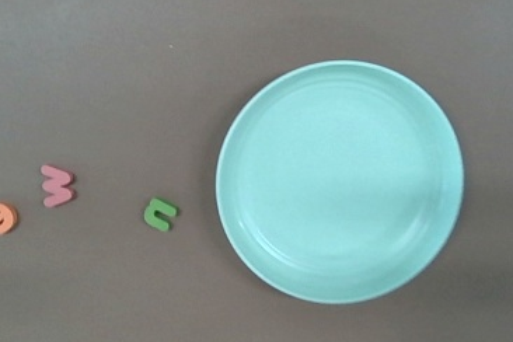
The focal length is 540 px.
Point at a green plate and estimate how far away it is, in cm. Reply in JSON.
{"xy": [339, 181], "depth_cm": 45.5}
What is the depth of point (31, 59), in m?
0.44
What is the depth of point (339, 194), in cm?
45.7
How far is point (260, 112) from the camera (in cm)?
43.6
